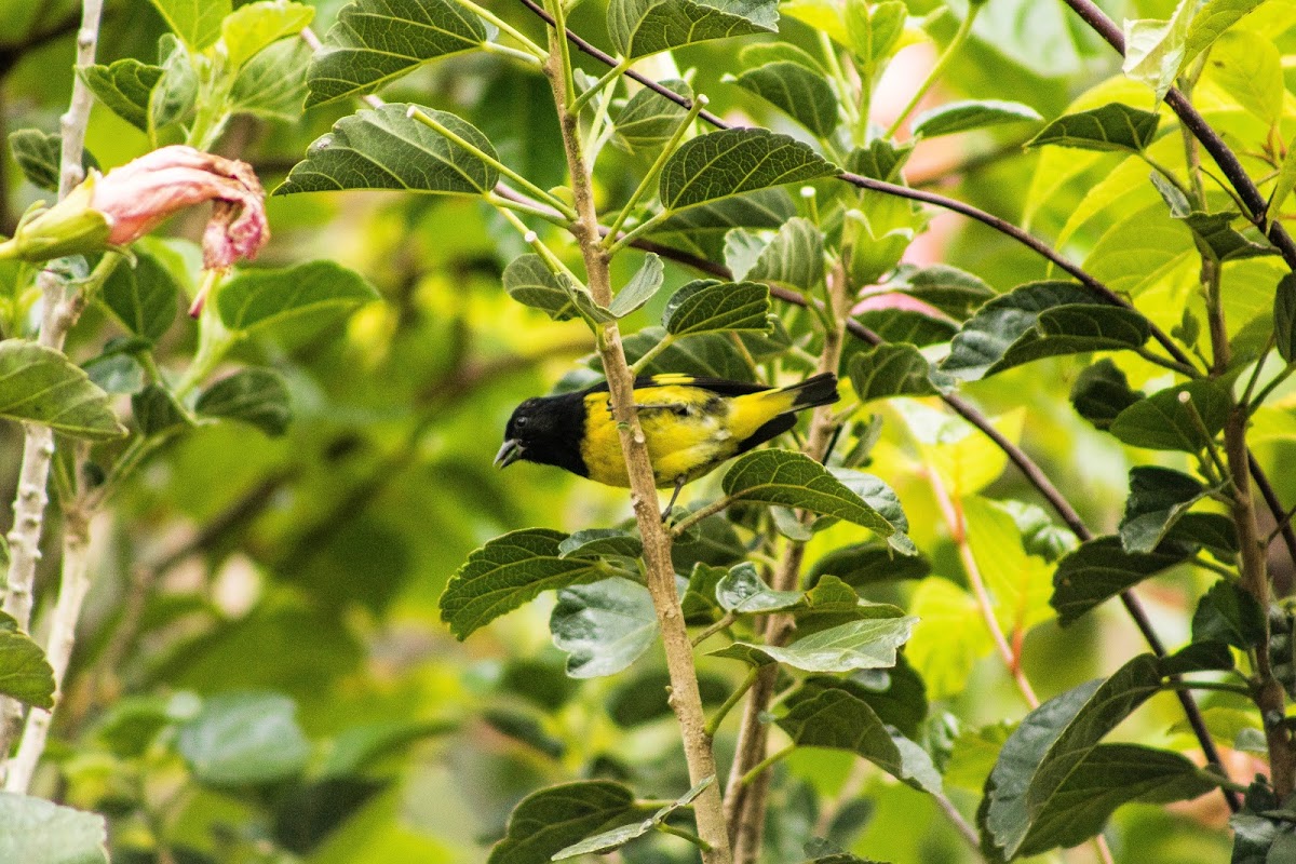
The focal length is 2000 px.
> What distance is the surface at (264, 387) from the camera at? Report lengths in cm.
80.3 cm
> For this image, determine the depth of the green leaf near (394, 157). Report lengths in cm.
61.9 cm
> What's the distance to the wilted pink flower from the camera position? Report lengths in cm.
63.5 cm
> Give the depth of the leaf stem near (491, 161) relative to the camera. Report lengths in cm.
62.0 cm
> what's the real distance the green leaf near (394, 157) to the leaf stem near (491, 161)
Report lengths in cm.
3.0 cm
